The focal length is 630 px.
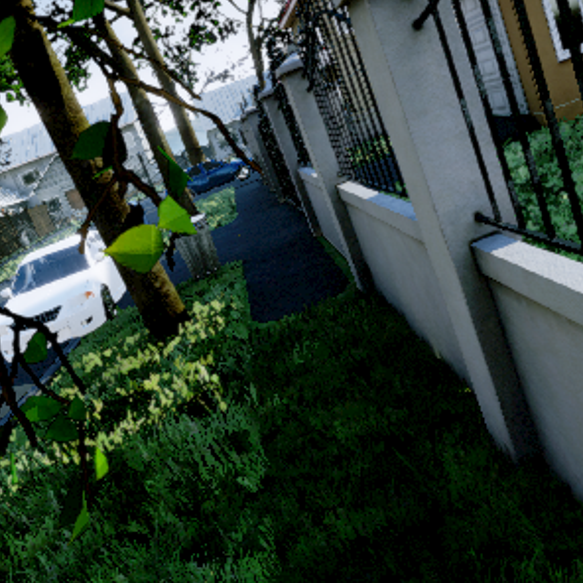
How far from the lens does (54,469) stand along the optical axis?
16.8ft

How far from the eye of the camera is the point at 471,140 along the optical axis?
2.57m

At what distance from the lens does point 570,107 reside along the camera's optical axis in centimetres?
1043

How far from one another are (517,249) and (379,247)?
288 centimetres

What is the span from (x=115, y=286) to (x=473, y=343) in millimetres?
8953

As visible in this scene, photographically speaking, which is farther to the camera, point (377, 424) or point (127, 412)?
point (127, 412)

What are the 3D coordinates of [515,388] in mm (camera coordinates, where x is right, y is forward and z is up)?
(1101, 3118, -470)

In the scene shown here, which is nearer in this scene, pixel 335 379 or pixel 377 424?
pixel 377 424

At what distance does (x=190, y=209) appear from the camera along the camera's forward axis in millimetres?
18979

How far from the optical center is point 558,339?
240 cm

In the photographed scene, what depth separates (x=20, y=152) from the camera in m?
58.0

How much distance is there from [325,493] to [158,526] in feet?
3.51

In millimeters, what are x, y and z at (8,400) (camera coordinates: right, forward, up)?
(-596, 1355, -227)

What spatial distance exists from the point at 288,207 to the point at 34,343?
13113 mm

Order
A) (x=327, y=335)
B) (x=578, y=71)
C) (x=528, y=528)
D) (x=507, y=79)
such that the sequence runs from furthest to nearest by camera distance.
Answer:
1. (x=327, y=335)
2. (x=528, y=528)
3. (x=507, y=79)
4. (x=578, y=71)

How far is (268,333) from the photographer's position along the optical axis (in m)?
6.39

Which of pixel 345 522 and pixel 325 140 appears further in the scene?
pixel 325 140

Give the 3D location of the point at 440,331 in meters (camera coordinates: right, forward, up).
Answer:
(1.04, 4.40, -0.27)

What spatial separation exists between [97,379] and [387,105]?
5.20 metres

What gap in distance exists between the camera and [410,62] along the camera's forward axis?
2692 millimetres

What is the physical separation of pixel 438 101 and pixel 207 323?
5198 millimetres

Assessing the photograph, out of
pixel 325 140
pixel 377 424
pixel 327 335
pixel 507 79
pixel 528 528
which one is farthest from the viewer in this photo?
pixel 325 140

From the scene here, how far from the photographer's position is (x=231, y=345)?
6.53m
